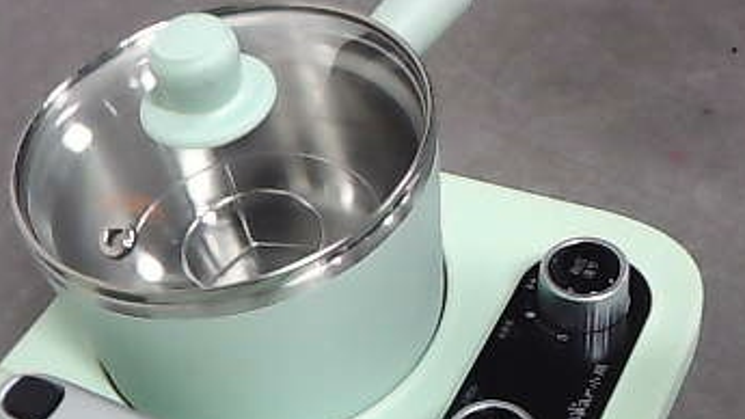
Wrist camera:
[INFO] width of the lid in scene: 0.105 metres
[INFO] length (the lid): 0.155 metres
